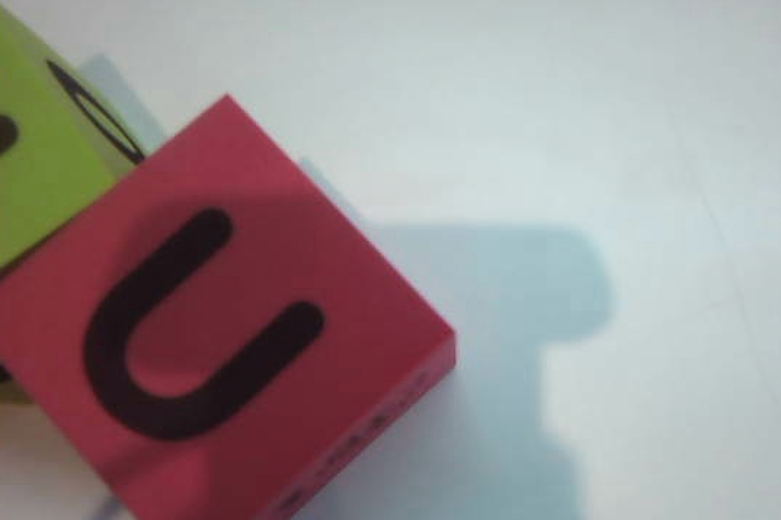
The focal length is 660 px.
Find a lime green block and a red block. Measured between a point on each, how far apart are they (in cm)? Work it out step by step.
Lime green block: pixel (73, 148), depth ≈ 9.5 cm
Red block: pixel (210, 330), depth ≈ 9.3 cm
Difference across the image ≈ 3.3 cm
Depth difference = 9.5 − 9.3 = 0.2 cm
Total distance = √(difference across the image² + depth difference²) = √(3.3² + 0.2²) = 3.3 cm
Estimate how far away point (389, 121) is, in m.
0.15
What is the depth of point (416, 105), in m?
0.15
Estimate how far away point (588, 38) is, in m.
0.15
